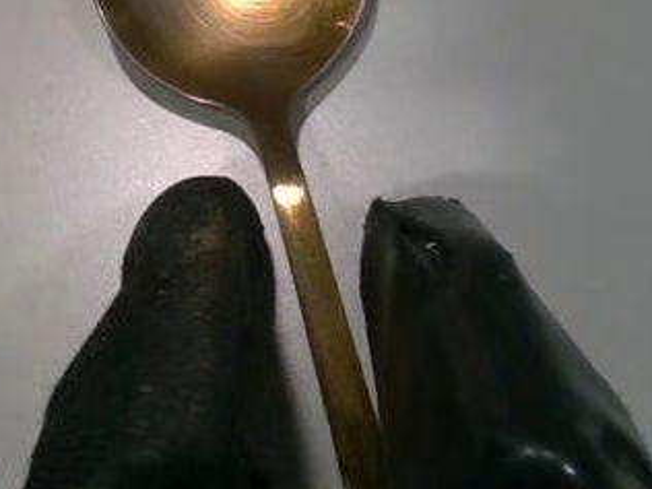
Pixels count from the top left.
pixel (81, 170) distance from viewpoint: 11.5 centimetres.
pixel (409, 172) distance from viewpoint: 11.8 centimetres.
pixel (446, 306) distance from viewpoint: 7.9 centimetres.
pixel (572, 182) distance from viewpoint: 11.6 centimetres.
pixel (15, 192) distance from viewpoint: 11.5 centimetres.
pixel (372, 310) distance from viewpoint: 8.9 centimetres.
